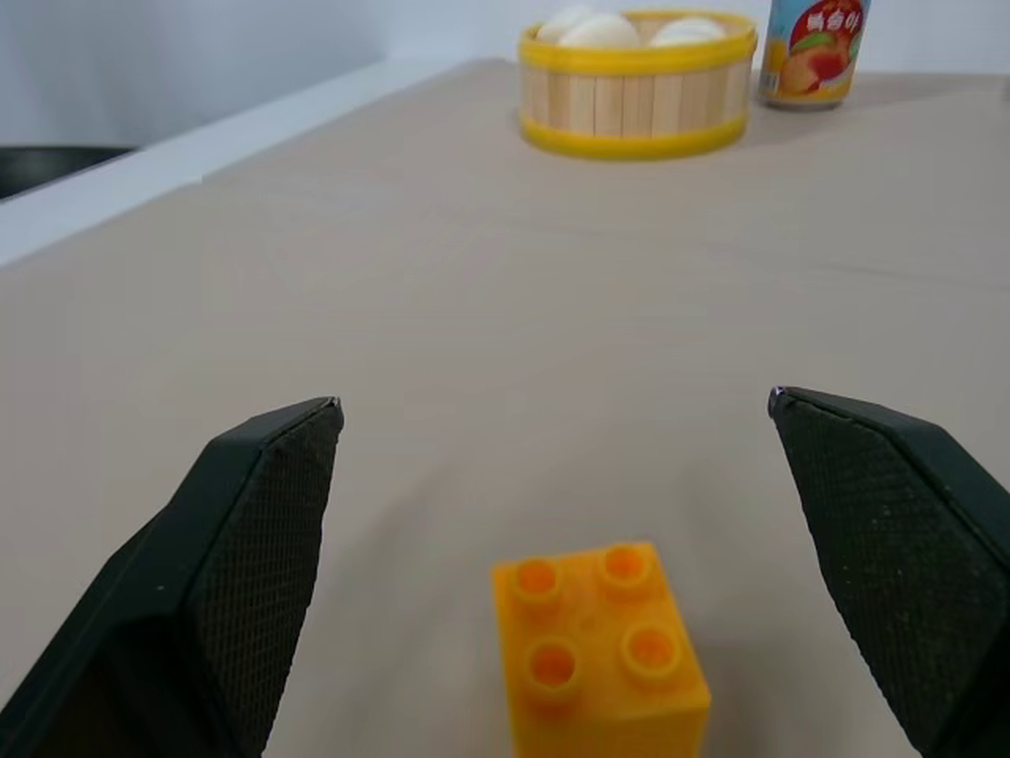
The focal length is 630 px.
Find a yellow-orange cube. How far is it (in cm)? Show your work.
Position in the image: (600, 648)
Opposite edges: (502, 670), (692, 646)
Size in pixels = √((692 - 502)² + (670 - 646)²) = 192 px
Actual size ≈ 3.3 cm
Distance from the camera = focal length · actual size / size in pixels = 630 · 3.3 / 192 = 10.8 cm
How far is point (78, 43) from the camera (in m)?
0.84
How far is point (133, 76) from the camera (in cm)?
84.9
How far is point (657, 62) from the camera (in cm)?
37.0
